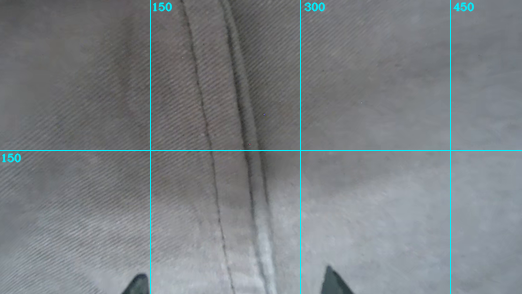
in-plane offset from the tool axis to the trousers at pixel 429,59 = 7.2 cm right; 5.0 cm up
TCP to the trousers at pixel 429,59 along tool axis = 4.9 cm
